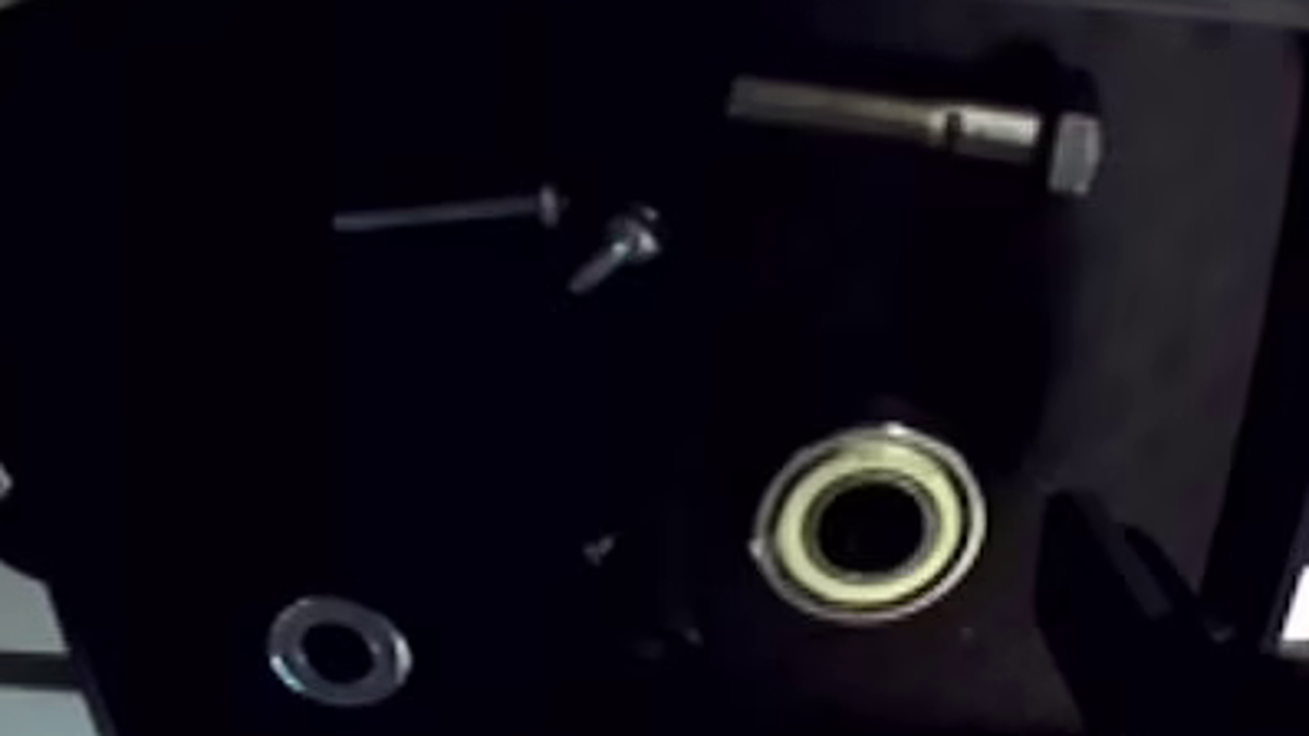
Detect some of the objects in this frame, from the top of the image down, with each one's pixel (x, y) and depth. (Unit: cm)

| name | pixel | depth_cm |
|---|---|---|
| long thin screw | [544, 205] | 16.2 |
| small silver screw | [629, 241] | 16.4 |
| yellow metal ring | [938, 481] | 18.1 |
| silver washer | [386, 645] | 20.2 |

